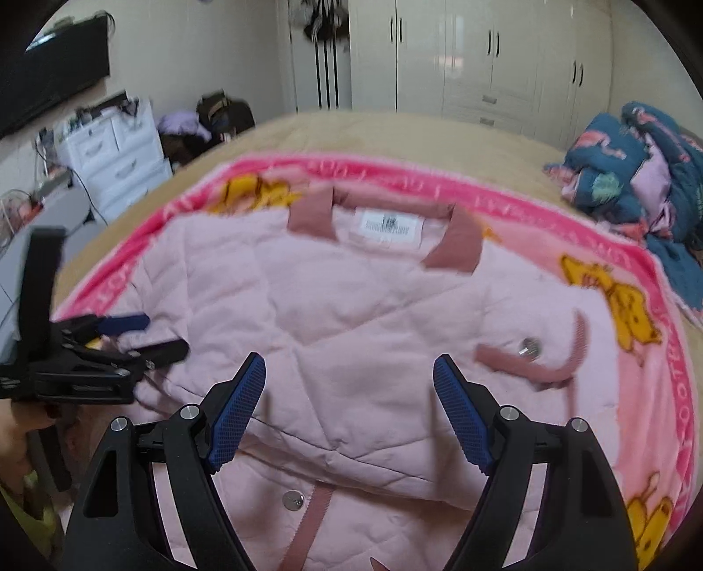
**Question:** The point at (x=351, y=215) and the point at (x=454, y=231): which of them is farther from the lens?
**Answer:** The point at (x=351, y=215)

**Question:** Depth comparison between the point at (x=447, y=277) and the point at (x=533, y=145): which is farther?
**Answer:** The point at (x=533, y=145)

**Question:** What is the direct line distance between the point at (x=351, y=215) and the point at (x=454, y=231) in metres?
**Answer:** 0.136 m

**Question:** Distance between the point at (x=533, y=145) and the point at (x=395, y=139) please
Answer in metres.
**Answer:** 0.785 m

**Question:** Checking: how far is the point at (x=395, y=139) from my camera right now in metres?
**Answer:** 0.780 m

